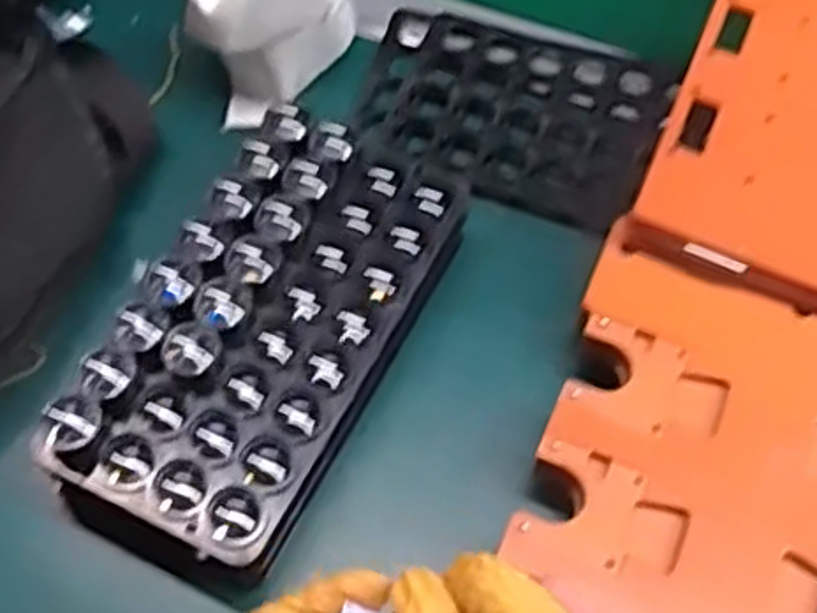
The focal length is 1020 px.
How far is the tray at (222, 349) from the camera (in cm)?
42.8
